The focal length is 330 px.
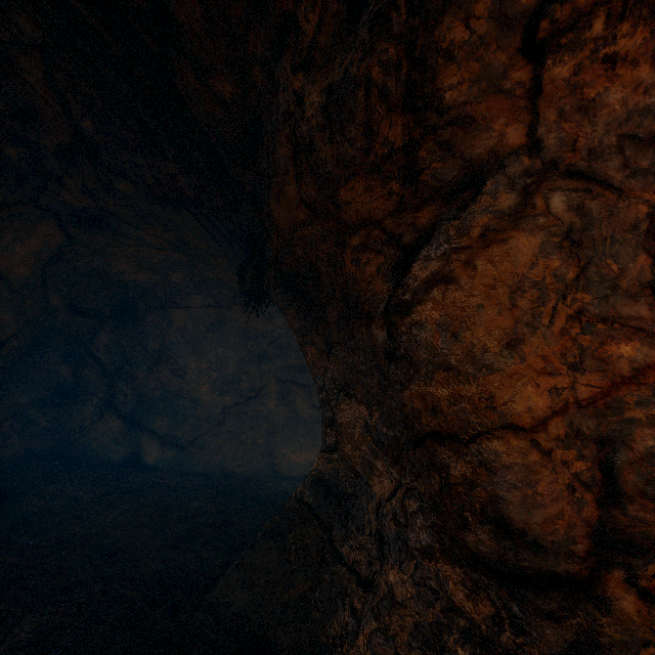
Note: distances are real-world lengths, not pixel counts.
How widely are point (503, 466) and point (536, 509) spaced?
191mm

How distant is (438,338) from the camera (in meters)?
1.67

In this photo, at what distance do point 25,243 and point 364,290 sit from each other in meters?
5.93

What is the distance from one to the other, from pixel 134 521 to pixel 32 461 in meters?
3.89

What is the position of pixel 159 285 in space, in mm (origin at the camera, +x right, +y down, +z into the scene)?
(-3761, -949, 7316)

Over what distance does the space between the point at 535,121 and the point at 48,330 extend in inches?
360

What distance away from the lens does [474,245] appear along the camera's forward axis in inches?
63.2

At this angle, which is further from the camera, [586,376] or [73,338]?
[73,338]

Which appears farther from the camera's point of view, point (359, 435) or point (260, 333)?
point (260, 333)

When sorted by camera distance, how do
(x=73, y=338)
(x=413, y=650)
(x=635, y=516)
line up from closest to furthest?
(x=635, y=516)
(x=413, y=650)
(x=73, y=338)

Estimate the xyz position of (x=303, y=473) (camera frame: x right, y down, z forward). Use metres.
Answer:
(-0.64, 3.87, 8.68)

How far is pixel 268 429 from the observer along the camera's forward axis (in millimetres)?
8898

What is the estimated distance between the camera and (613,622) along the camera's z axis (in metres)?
1.28

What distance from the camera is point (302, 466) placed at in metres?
8.77

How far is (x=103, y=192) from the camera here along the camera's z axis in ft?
15.1

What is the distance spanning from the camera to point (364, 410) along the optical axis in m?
3.35

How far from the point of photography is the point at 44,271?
5.80 m

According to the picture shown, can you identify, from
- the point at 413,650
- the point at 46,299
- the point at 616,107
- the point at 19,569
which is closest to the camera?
the point at 616,107

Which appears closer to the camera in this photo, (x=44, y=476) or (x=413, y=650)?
(x=413, y=650)

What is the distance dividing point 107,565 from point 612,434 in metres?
4.79

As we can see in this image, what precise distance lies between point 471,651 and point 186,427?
8215 mm

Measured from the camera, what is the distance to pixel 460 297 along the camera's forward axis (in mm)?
1540

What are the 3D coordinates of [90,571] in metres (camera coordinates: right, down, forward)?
(-2.51, 2.59, 3.47)
